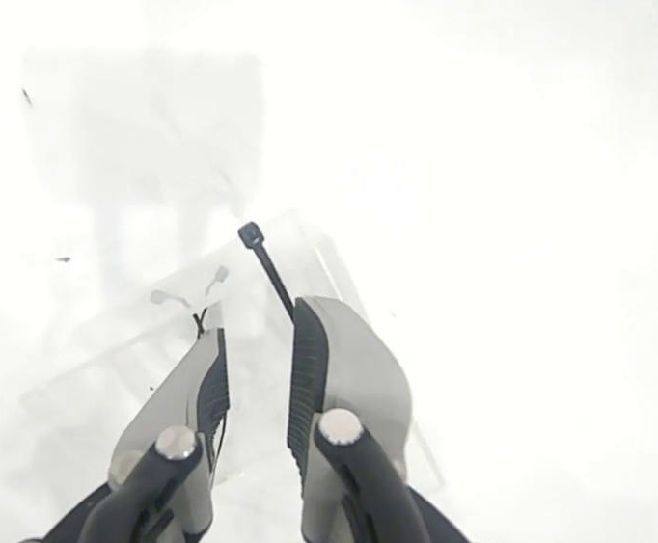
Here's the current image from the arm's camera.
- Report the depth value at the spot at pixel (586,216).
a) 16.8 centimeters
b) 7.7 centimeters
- a
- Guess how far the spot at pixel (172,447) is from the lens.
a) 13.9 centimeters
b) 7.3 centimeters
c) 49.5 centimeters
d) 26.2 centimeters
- b
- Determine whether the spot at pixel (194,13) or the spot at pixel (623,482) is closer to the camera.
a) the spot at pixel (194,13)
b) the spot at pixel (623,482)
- a
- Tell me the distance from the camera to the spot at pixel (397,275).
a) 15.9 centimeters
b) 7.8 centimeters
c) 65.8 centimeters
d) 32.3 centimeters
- a
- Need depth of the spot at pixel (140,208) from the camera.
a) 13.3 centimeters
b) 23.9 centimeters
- a
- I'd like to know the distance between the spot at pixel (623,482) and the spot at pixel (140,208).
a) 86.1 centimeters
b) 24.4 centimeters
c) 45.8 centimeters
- b
